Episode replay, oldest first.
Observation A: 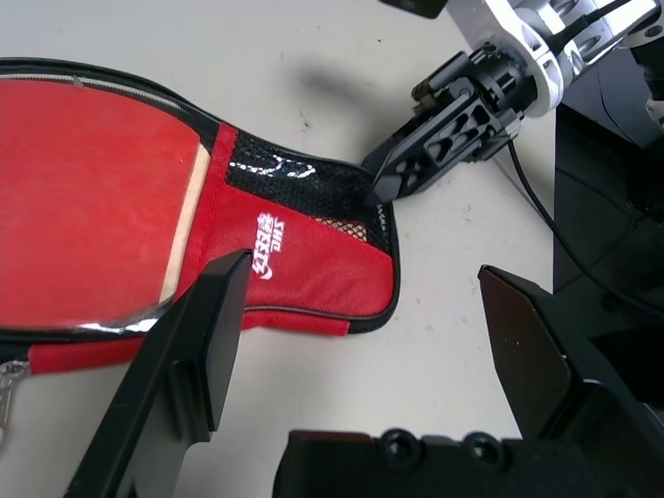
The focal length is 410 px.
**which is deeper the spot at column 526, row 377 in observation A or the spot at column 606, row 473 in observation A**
The spot at column 526, row 377 in observation A is further.

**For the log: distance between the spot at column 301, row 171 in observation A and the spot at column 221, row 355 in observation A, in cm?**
roughly 18.8cm

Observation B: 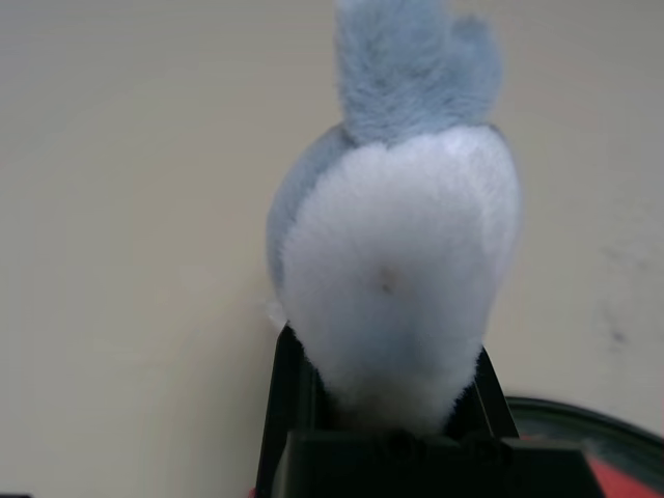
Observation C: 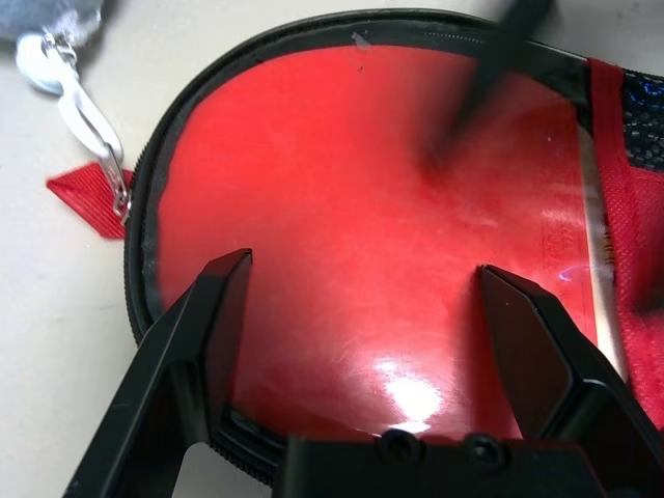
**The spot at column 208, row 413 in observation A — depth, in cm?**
It's about 8.7cm away.

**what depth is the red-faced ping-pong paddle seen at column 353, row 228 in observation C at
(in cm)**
Around 13.7cm.

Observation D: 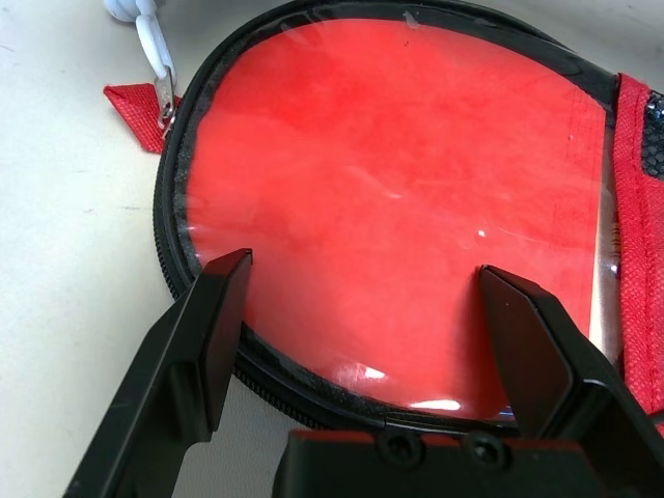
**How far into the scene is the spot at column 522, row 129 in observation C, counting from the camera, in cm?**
Maybe 16.1cm.

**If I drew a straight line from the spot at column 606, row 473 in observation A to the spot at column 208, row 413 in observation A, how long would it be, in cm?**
Somewhere around 7.8cm.

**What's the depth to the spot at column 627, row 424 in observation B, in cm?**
Estimated at 17.1cm.

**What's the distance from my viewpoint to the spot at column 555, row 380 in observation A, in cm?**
I'd estimate 8.4cm.

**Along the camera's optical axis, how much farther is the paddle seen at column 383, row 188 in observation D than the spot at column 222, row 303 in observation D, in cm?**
The paddle seen at column 383, row 188 in observation D is 4.7cm farther back.

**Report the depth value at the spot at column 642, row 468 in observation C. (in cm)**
I'd estimate 6.8cm.

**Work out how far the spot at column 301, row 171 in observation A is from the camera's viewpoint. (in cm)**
The spot at column 301, row 171 in observation A sits about 26.6cm away.

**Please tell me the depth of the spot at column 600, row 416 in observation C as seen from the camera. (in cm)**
Roughly 7.7cm from the viewpoint.

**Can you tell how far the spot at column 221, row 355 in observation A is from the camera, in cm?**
Roughly 9.3cm from the viewpoint.

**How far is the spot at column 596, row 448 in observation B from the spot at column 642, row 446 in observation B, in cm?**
Looks like 1.9cm.

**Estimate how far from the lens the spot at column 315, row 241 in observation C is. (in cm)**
Close to 13.3cm.

